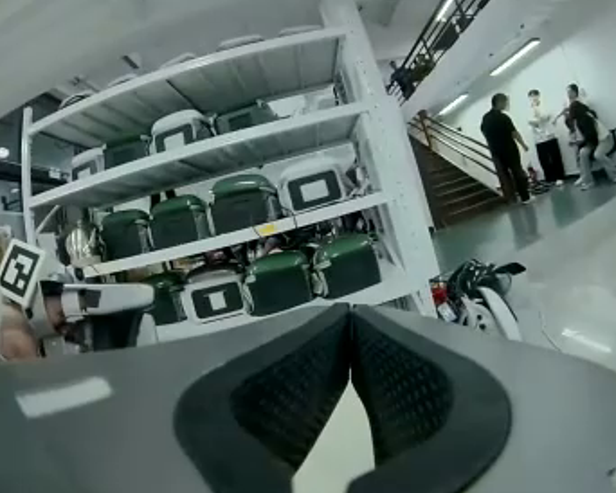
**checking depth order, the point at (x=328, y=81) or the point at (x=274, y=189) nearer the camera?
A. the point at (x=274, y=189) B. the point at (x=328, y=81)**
A.

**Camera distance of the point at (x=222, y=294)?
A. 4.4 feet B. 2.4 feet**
A.

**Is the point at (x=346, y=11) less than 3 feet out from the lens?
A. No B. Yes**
A.

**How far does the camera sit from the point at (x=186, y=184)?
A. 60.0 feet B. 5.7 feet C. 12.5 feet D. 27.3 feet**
B.

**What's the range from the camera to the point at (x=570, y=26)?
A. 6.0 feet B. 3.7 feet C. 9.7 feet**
A.

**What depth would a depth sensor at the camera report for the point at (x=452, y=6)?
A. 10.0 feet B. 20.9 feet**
A.

